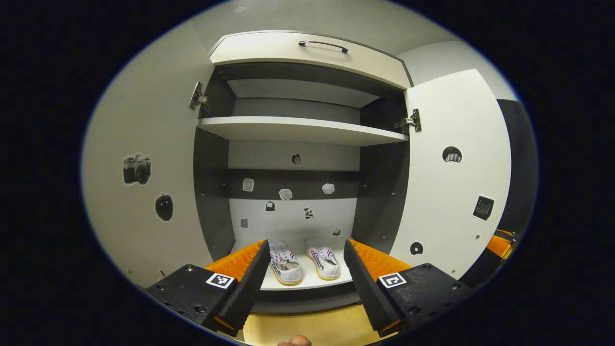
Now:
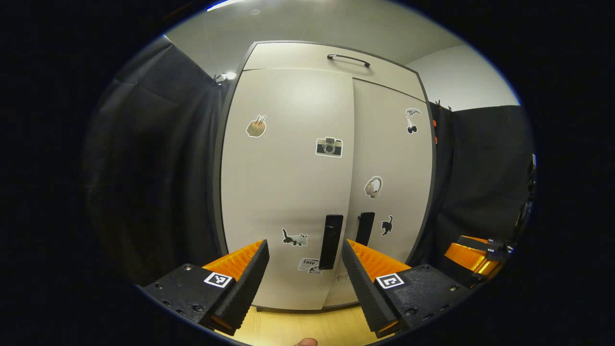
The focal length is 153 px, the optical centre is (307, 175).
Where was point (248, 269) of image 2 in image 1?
on the gripper
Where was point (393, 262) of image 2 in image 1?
on the gripper
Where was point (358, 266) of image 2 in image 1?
on the gripper
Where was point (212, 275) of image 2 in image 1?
on the gripper
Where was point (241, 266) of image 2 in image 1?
on the gripper
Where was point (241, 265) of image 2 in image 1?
on the gripper
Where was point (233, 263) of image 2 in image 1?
on the gripper
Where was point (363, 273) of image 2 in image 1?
on the gripper
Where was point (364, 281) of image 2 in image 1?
on the gripper
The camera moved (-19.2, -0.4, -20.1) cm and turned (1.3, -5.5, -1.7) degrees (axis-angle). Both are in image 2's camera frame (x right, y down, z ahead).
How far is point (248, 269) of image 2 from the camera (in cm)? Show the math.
Match in image 1: it moves with the camera, so can't triangulate
Depth by eye ≈ 8.5 cm
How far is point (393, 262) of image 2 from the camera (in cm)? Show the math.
Match in image 1: it moves with the camera, so can't triangulate
Depth by eye ≈ 8.7 cm
